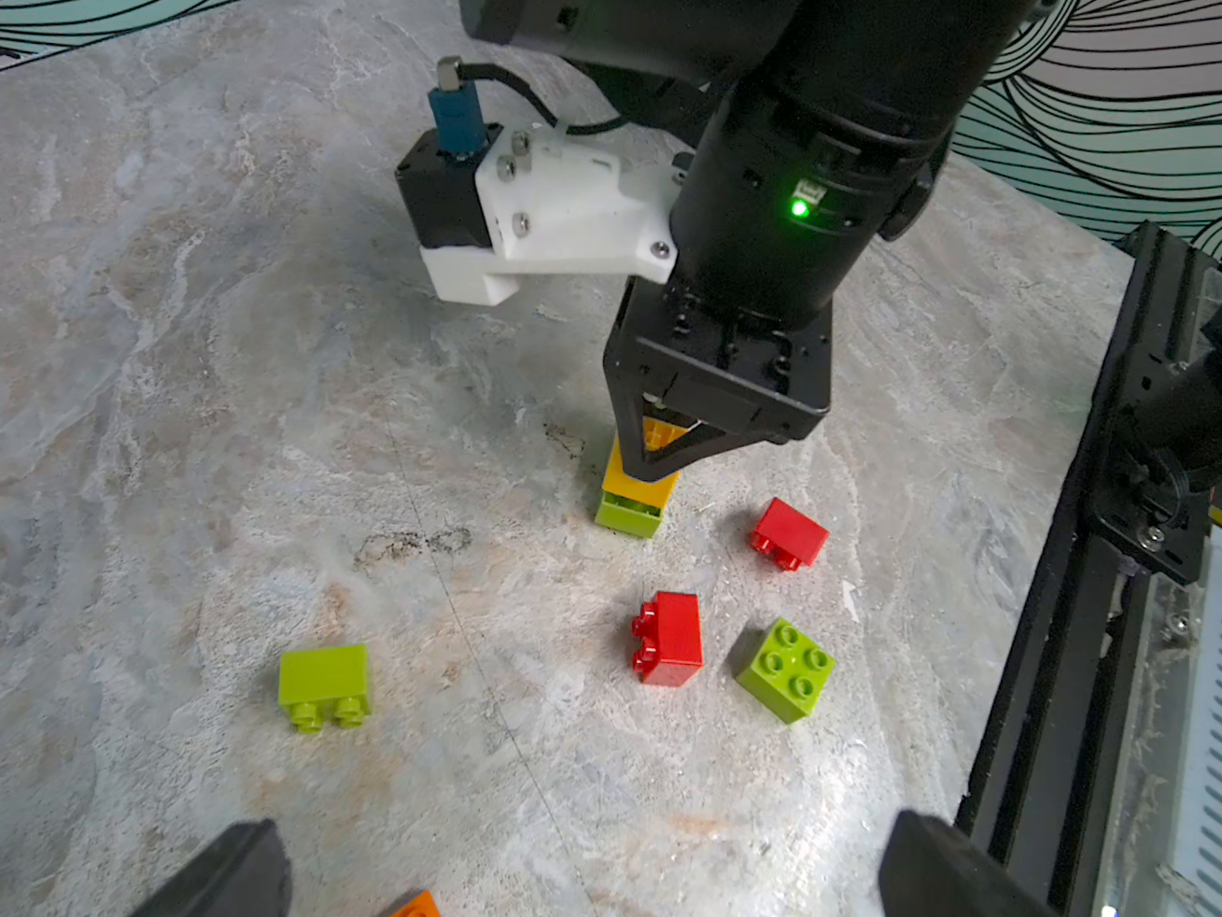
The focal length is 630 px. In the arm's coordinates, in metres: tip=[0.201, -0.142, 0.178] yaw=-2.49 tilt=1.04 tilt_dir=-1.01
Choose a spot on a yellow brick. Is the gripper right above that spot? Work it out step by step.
Yellow brick: at (638, 494)
Spot straight below the gripper: (511, 885)
Offset right in the picture ≈ 0.052 m
Offset up in the picture ≈ 0.158 m
Picture right, in the arm's axes = (cos(yaw), sin(yaw)) = (cos(-2.49), sin(-2.49)) = (-0.795, -0.606)
Picture up, in the arm's axes = (-sin(yaw), cos(yaw)) = (0.606, -0.795)
Move = offset right × picture right + offset up × picture up = 0.052 × (-0.795, -0.606) + 0.158 × (0.606, -0.795) = (0.054, -0.157) m
New position = tip + move = (0.201, -0.142) + (0.054, -0.157) = (0.255, -0.299) m
Length of the move = √(0.054² + (-0.157)²) = 0.166 m
Lined up (within 0.02 m)? 0.166 ≥ 0.02, so no
